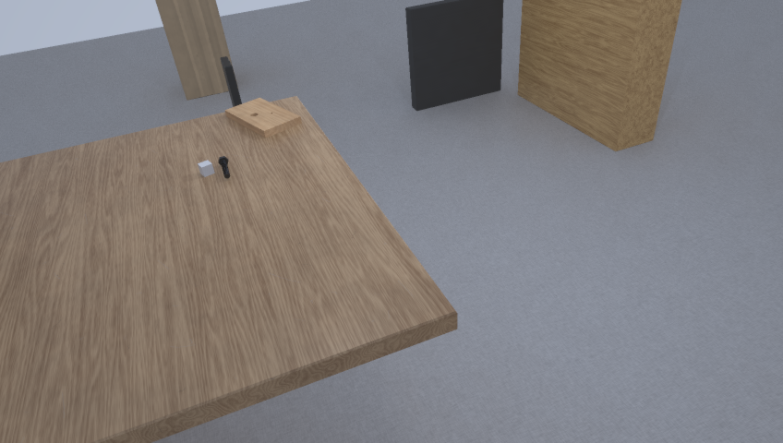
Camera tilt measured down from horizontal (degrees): 35°
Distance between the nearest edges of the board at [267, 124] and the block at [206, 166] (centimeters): 13.4 centimeters
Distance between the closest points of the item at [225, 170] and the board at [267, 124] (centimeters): 10.3 centimeters
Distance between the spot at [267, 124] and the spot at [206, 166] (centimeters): 17.8 centimeters
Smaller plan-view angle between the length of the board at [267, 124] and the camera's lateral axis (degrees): 48°
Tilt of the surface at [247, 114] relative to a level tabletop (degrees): 1°
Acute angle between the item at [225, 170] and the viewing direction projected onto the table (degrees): 17°
